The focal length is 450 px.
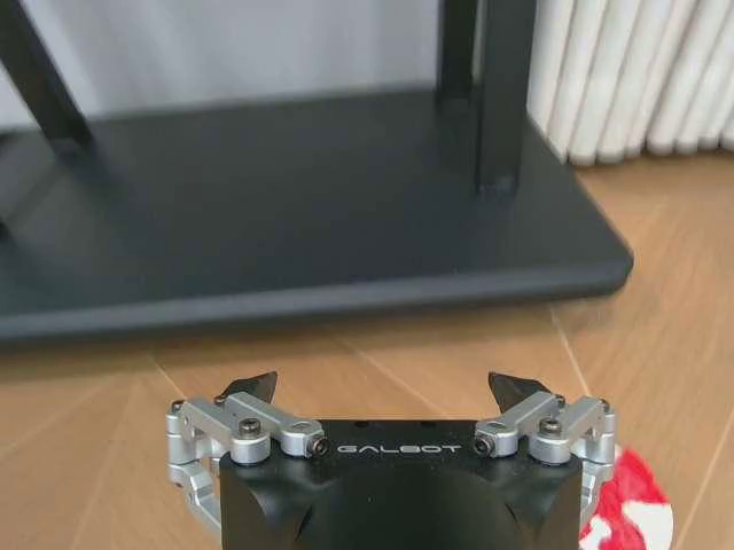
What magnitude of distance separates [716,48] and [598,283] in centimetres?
38.5

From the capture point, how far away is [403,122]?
1.870 ft

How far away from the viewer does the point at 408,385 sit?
0.398m

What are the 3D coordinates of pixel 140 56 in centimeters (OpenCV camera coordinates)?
(-32.5, -32.6, 65.5)

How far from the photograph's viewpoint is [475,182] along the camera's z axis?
17.68 inches

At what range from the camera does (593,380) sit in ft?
1.280

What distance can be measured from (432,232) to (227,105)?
0.408 meters

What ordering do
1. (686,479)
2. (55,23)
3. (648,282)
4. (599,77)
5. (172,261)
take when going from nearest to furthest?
(686,479) < (172,261) < (648,282) < (599,77) < (55,23)

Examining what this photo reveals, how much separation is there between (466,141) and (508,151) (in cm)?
11.1

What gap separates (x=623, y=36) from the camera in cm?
50.0

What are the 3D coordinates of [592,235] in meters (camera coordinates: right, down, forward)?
(0.201, -0.037, 0.389)

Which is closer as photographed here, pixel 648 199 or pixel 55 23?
pixel 648 199

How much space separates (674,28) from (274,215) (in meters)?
0.496

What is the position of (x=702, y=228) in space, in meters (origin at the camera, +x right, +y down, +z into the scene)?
(0.402, -0.058, 0.524)

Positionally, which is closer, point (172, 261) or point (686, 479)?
point (686, 479)

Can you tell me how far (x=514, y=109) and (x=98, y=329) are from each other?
0.405 m

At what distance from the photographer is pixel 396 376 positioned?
15.97 inches

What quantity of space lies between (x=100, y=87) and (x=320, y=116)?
1.194 ft

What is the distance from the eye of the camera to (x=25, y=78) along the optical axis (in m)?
0.543

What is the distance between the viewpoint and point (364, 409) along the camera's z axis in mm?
384

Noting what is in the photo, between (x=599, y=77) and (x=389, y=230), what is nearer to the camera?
(x=389, y=230)

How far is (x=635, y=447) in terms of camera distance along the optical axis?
34.7 cm

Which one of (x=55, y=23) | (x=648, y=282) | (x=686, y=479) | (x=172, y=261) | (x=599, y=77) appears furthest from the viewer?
(x=55, y=23)
